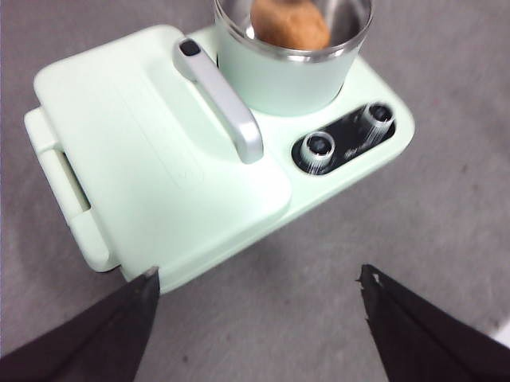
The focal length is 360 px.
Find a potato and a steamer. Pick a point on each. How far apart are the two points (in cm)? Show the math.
Potato: at (288, 25), depth ≈ 35.6 cm
Steamer: at (278, 79), depth ≈ 35.1 cm
Difference across the image ≈ 5.5 cm
Depth difference = 35.6 - 35.1 = 0.5 cm
Straight-line distance = √(difference across the image² + depth difference²) = √(5.5² + 0.5²) = 5.5 cm
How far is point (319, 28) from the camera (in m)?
0.362
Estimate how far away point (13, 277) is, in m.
0.361
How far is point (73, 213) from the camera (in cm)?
31.9
